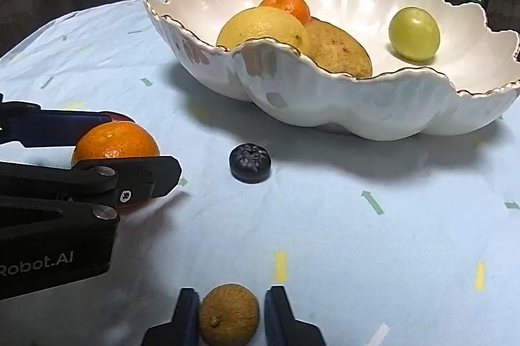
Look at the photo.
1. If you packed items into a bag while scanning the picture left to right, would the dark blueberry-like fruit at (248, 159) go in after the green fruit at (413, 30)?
no
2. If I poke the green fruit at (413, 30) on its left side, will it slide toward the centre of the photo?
no
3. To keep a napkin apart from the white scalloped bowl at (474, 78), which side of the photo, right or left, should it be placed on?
left
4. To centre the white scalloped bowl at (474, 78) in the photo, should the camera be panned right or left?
right
